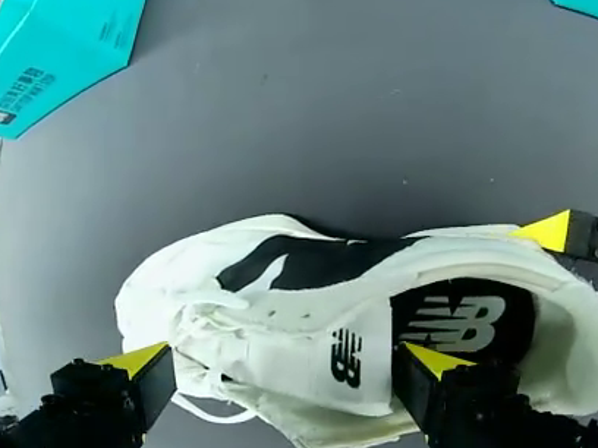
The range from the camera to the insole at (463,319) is 14 cm.
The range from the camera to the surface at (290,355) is 11 cm.
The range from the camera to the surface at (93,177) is 28 cm.
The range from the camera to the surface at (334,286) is 11 cm.
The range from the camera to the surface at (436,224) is 18 cm.
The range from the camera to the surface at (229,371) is 12 cm.
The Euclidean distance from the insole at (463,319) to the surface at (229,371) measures 12 cm.
